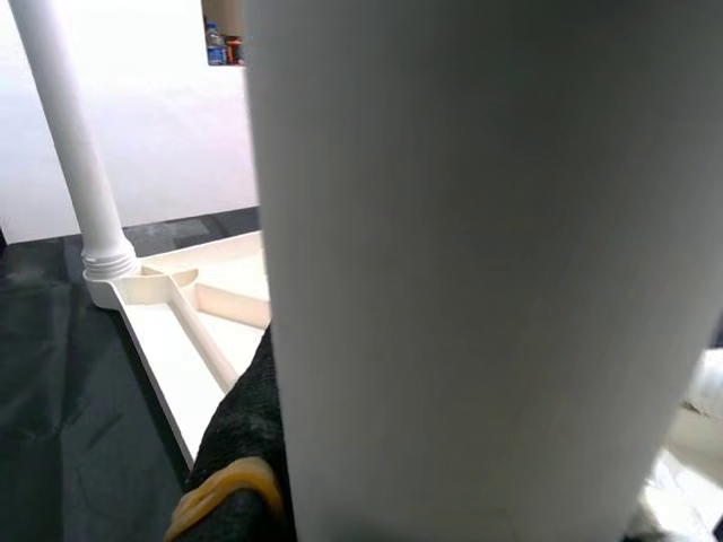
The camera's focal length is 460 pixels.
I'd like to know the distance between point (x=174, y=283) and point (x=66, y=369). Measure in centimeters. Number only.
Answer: 10.0
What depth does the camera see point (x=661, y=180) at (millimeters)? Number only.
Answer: 39
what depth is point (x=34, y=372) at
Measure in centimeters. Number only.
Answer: 31.2
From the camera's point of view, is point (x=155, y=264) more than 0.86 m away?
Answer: No.
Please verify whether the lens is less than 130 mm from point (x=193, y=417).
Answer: No.
